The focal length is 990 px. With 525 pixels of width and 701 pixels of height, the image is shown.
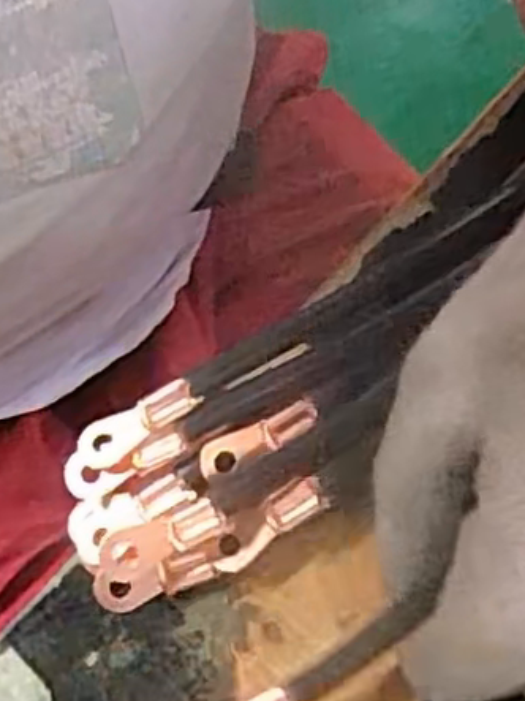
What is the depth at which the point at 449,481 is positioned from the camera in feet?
0.822

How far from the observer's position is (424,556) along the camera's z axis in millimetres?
259

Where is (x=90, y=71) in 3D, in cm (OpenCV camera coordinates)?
(-5.2, -8.4, 29.3)

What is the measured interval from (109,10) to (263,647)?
0.190m

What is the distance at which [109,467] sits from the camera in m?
0.283

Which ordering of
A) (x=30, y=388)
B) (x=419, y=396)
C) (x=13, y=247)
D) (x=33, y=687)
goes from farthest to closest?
(x=30, y=388) > (x=13, y=247) > (x=33, y=687) > (x=419, y=396)

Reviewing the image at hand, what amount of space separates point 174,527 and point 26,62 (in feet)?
0.456

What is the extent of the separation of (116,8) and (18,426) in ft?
0.764

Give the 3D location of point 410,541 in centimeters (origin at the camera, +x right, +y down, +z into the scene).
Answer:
(3.8, 4.9, 26.2)

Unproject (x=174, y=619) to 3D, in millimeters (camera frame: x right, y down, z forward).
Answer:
(-26, 78, 288)

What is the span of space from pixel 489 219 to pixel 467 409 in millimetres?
89

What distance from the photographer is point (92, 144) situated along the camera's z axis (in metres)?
0.312

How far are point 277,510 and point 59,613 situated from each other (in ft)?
0.232

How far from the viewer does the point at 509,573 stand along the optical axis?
211mm

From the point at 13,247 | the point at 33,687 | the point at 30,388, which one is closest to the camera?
the point at 33,687

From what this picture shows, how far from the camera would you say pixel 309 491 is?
11.11 inches

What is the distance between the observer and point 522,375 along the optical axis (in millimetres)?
220

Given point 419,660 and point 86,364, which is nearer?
point 419,660

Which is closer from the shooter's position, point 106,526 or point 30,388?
point 106,526

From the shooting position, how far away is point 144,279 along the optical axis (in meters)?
0.430

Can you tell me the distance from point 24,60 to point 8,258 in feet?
0.242

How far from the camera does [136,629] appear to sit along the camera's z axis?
0.287 m
